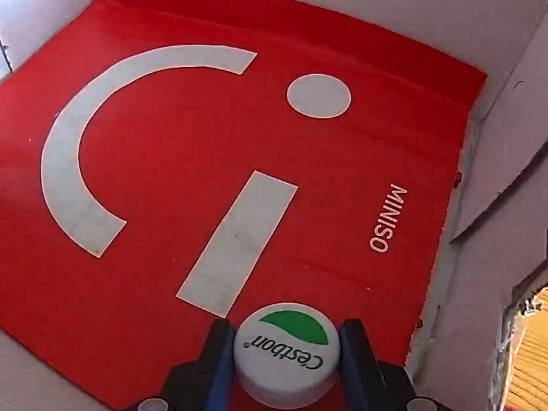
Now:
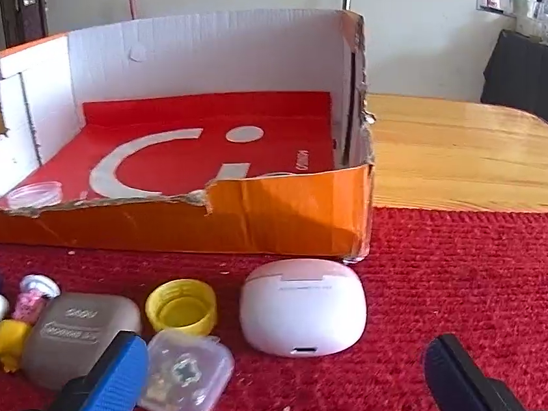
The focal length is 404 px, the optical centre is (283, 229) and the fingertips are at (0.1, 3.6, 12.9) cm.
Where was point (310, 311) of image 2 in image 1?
out of view
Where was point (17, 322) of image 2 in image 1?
out of view
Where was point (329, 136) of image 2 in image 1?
[455, 162]
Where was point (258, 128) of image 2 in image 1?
[345, 87]
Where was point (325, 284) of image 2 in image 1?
out of view
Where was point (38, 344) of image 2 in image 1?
out of view
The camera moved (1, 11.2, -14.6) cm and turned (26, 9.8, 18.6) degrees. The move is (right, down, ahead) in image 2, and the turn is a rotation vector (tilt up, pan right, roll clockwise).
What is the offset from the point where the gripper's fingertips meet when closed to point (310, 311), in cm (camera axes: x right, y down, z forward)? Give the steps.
Match in image 1: out of view, so can't triangulate
Depth by eye: about 15.5 cm
Right of the camera = (x - centre x) * depth / focal length = (310 - 283) * 15.5 / 404 = 1.0 cm
Down from the camera = (y - centre y) * depth / focal length = (311 - 229) * 15.5 / 404 = 3.1 cm
From the fingertips = (right, down, depth) - fingertips = (1.0, 3.1, 15.5) - (0.1, 3.6, 12.9) = (0.9, -0.5, 2.6) cm
Between the fingers? no
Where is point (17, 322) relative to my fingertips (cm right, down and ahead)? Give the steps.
Match in image 1: out of view, so can't triangulate
Depth by eye: about 15.3 cm
Right of the camera: about -12.2 cm
Down from the camera: about 4.3 cm
From the fingertips = (right, down, depth) - fingertips = (-12.2, 4.3, 15.3) - (0.1, 3.6, 12.9) = (-12.3, 0.7, 2.4) cm
Between the fingers? no
